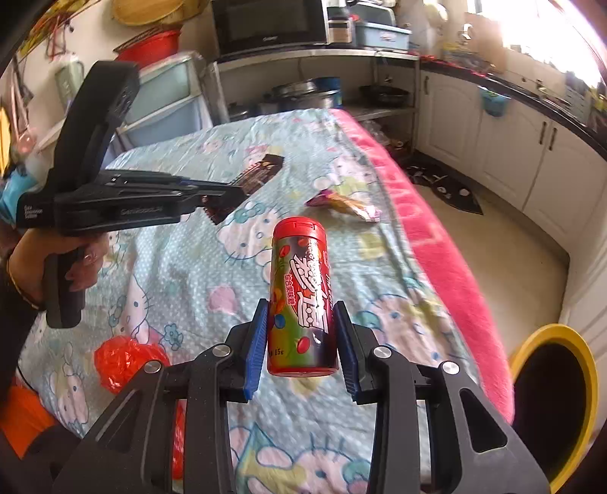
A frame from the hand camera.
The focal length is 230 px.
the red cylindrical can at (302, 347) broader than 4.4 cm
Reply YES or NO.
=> NO
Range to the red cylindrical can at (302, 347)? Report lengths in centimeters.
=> Estimated at 9.5 cm.
